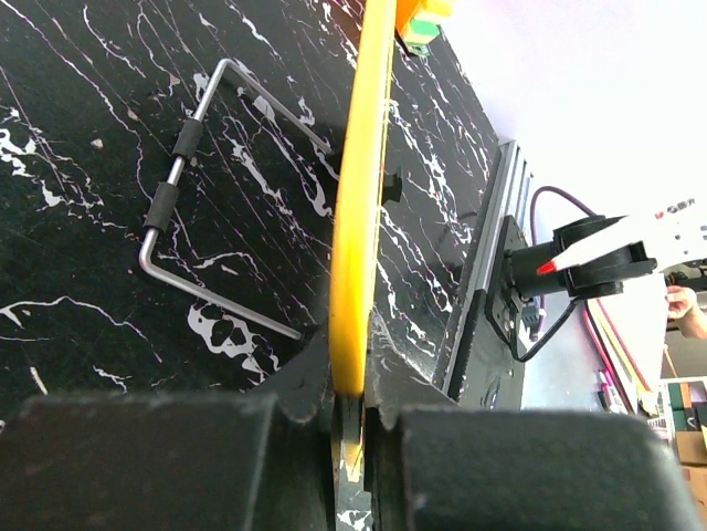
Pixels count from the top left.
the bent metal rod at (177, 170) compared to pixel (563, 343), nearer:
bent metal rod at (177, 170)
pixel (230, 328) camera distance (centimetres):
24
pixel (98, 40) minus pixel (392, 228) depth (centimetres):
-17
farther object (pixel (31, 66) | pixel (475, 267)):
pixel (475, 267)
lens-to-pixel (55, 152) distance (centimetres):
19
